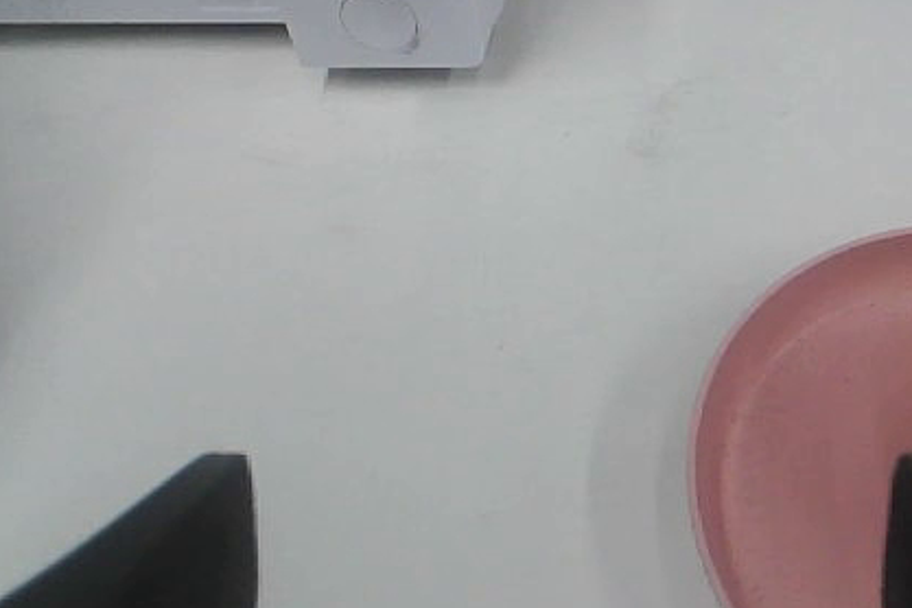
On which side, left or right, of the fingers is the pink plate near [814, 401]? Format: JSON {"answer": "right"}
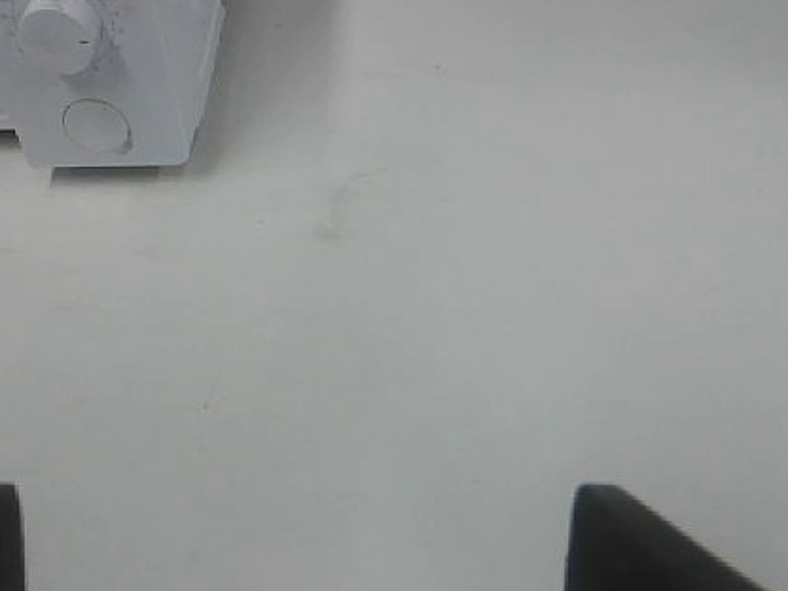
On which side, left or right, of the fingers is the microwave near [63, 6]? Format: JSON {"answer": "left"}
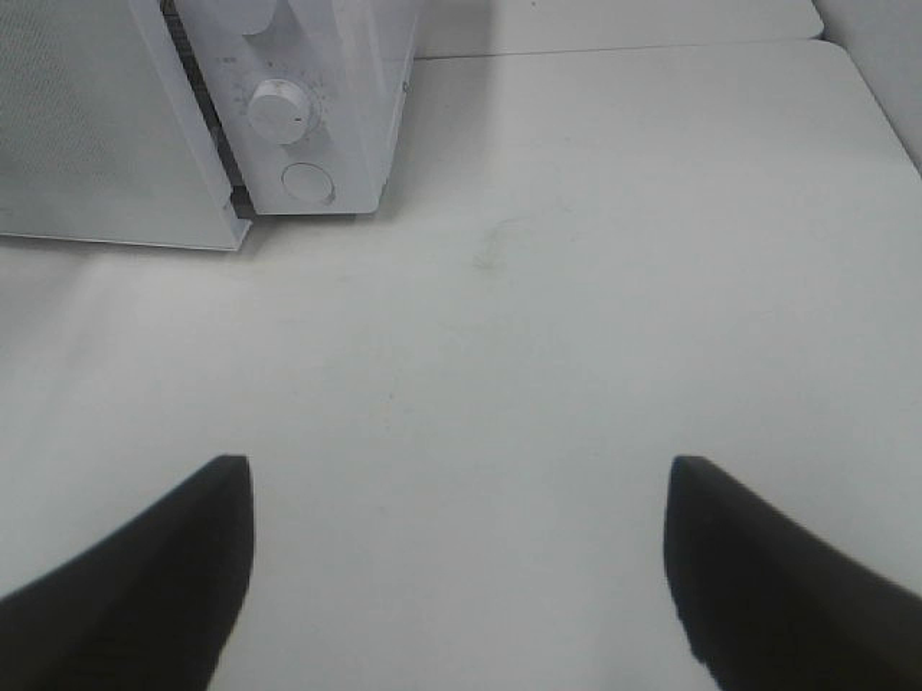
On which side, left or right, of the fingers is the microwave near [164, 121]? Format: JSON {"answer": "left"}
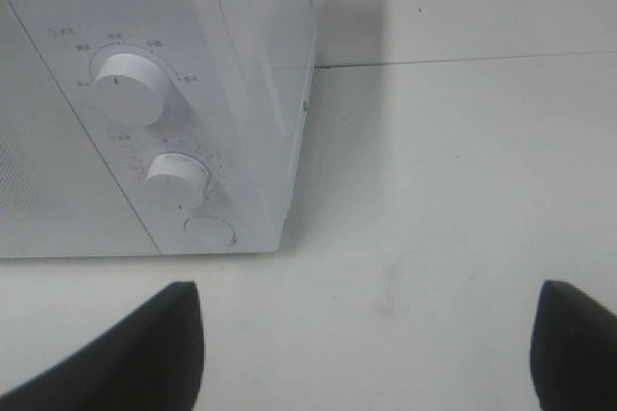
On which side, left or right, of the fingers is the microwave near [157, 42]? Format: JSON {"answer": "left"}
